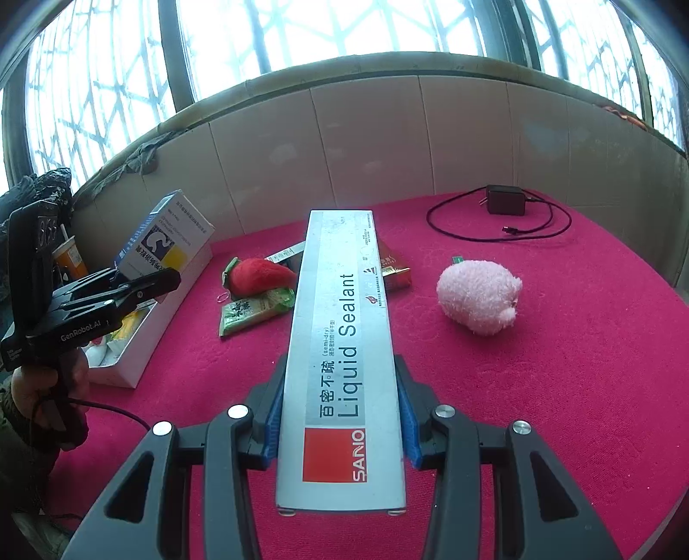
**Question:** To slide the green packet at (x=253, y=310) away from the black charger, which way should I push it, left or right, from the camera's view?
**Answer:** left

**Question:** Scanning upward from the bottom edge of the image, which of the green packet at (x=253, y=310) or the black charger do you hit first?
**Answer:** the green packet

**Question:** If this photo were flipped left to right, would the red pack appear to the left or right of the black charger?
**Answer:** right

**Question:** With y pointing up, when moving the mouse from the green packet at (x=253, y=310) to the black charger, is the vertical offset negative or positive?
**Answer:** positive

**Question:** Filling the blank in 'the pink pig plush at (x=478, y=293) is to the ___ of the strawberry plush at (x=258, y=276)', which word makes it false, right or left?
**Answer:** left

